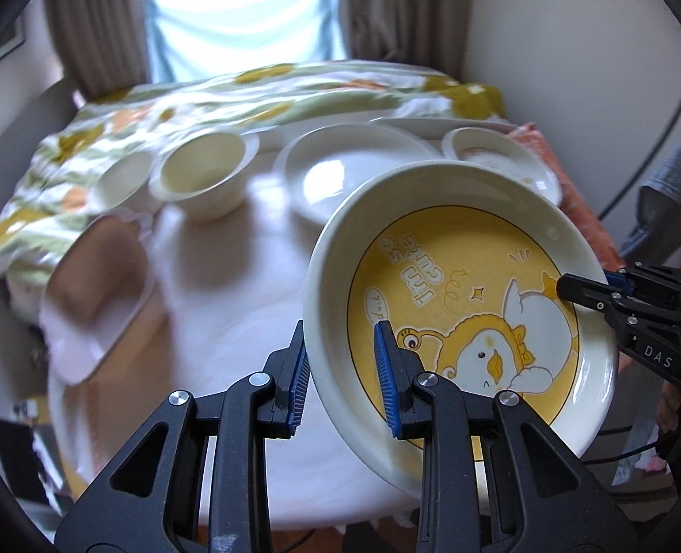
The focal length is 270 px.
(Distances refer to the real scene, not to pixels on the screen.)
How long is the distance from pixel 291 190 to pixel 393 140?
150 mm

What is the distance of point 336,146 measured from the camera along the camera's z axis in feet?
1.032

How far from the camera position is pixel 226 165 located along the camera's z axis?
27.6cm

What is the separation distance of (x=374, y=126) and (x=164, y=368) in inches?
13.94

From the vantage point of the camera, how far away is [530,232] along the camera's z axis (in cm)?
17.0

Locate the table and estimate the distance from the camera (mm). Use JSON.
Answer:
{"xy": [240, 272], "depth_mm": 236}

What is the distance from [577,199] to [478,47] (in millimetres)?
1143

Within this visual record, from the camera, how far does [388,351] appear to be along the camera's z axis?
0.322 feet

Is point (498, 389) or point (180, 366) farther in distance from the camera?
point (180, 366)

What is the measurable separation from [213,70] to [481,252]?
1.571 m

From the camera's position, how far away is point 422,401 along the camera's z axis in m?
0.075

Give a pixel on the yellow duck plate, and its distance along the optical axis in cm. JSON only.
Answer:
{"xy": [461, 298], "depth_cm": 14.9}

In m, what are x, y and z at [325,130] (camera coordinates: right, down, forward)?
(-0.020, -0.178, 0.300)

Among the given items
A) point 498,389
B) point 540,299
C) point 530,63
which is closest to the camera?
point 498,389

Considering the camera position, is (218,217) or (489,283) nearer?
(489,283)

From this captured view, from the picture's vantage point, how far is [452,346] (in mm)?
136

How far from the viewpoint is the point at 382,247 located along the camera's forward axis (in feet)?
0.509

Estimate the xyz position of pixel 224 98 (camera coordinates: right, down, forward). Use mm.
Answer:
(-426, -632, 760)

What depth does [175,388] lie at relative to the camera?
180 millimetres
